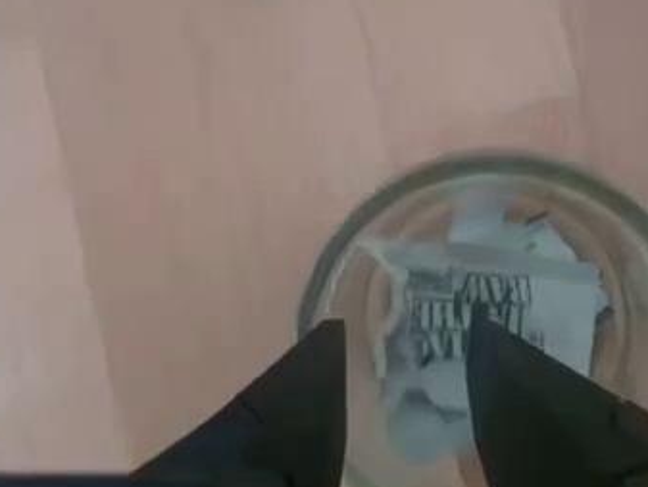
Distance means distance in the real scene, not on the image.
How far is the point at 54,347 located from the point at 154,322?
0.034 meters

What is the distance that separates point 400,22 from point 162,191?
78 mm

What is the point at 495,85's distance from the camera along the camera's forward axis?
0.494 ft

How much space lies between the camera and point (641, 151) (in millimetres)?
143

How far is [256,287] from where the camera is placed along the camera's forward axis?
0.169 meters

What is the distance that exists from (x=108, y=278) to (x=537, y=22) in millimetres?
132

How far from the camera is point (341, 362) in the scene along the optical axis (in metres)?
0.099

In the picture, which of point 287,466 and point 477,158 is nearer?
point 287,466

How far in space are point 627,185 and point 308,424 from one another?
0.108 meters

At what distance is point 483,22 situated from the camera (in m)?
0.150

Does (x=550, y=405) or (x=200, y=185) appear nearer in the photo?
(x=550, y=405)

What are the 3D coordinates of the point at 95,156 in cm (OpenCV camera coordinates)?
(-6.5, -2.4, 18.0)

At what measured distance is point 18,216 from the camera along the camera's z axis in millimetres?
187

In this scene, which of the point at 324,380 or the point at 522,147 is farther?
the point at 522,147

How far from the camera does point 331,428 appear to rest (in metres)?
0.090

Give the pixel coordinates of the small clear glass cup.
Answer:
(522, 285)

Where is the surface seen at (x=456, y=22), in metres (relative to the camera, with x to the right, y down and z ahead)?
(0.032, -0.054, 0.152)

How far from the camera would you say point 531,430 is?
77 mm
